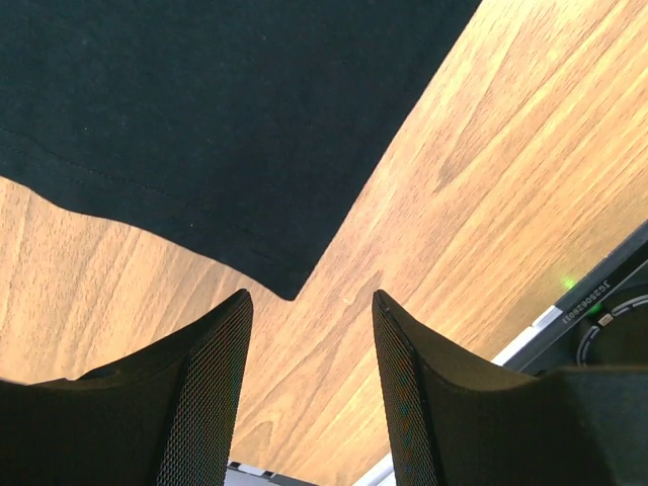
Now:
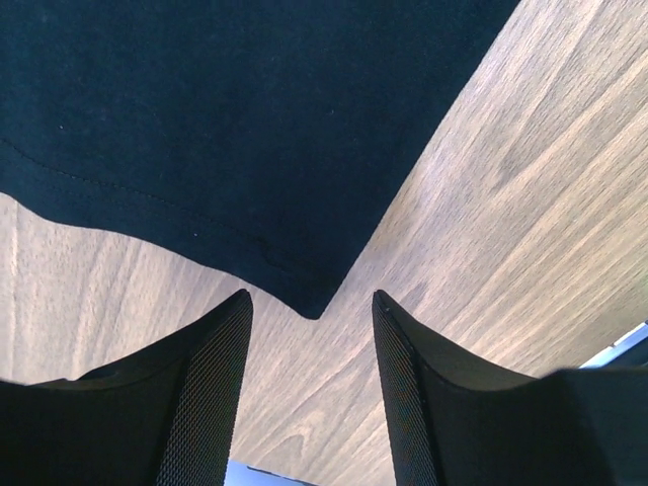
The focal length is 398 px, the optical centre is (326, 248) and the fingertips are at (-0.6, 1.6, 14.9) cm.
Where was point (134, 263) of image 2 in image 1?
[131, 252]
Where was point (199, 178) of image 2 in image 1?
[199, 176]
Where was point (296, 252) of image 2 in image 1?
[277, 241]
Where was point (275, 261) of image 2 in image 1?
[258, 250]
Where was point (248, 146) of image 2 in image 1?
[242, 151]
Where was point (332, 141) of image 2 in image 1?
[310, 149]
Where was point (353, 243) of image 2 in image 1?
[324, 235]
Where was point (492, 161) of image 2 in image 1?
[432, 170]
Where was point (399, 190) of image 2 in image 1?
[362, 191]
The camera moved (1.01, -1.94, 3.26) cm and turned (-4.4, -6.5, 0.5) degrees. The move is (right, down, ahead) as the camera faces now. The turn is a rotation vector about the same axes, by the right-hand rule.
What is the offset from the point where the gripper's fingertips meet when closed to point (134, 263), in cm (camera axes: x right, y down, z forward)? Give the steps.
Match in image 1: (131, 252)
Lens distortion: small
Corrected for the turn = (131, 252) rotated by (4.4, 6.5, -0.5) degrees = (184, 223)
Parallax in x = 184 - 134 = 50 px
Pixels from centre = 184 - 326 = -142 px
Depth = (focal length × move right - pixels from centre × move ahead) / parallax = (398 × 1.01 - (-142) × 3.26) / 50 = (401.98 - (-462.92)) / 50 = 864.9 / 50 = 17.3 cm
Right of the camera ≈ -8.5 cm
Down from the camera ≈ 0.7 cm
Offset = (right, down, depth) - fingertips = (-8.5, 0.7, 17.3) - (-0.6, 1.6, 14.9) = (-7.9, -0.9, 2.4) cm
Is that point where the fingertips would close? no
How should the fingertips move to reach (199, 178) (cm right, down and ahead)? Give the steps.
Match in image 1: (199, 176)
Lens distortion: small
Corrected for the turn = (199, 176) rotated by (4.4, 6.5, -0.5) degrees = (245, 147)
Parallax in x = 245 - 199 = 46 px
Pixels from centre = 245 - 326 = -81 px
Depth = (focal length × move right - pixels from centre × move ahead) / parallax = (398 × 1.01 - (-81) × 3.26) / 46 = (401.98 - (-264.06)) / 46 = 666.04 / 46 = 14.5 cm
Right of the camera = (x - centre x) × depth / focal length = (199 - 326) × 14.5 / 398 = -4.6 cm
Down from the camera = (y - centre y) × depth / focal length = (178 - 248) × 14.5 / 398 = -2.6 cm
Offset = (right, down, depth) - fingertips = (-4.6, -2.6, 14.5) - (-0.6, 1.6, 14.9) = (-4.0, -4.2, -0.4) cm
Is that point where the fingertips would close? no
